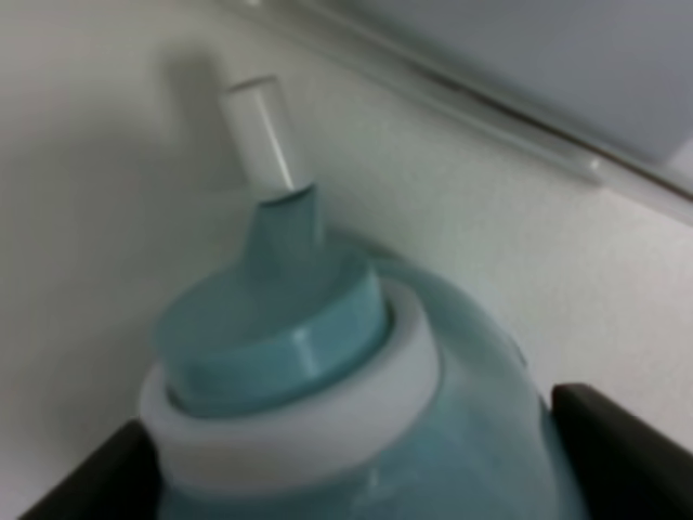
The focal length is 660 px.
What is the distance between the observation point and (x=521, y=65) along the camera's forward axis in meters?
0.116

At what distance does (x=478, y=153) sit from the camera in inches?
4.75

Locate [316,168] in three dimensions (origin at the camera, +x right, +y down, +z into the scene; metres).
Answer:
(-0.005, -0.016, 0.121)

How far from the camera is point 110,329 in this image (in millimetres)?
127

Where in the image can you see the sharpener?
(326, 369)

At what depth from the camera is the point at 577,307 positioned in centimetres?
12.9

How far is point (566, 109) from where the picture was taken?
4.65 inches

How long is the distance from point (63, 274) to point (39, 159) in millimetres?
21

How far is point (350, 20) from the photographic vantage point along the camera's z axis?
0.374 feet

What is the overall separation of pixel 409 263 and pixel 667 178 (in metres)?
0.050

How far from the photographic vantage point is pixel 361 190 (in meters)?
0.122

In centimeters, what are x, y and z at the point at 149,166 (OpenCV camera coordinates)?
(-3.5, -1.6, 11.9)

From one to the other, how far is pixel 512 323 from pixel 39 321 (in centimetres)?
9.1

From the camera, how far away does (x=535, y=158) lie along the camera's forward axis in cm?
12.1
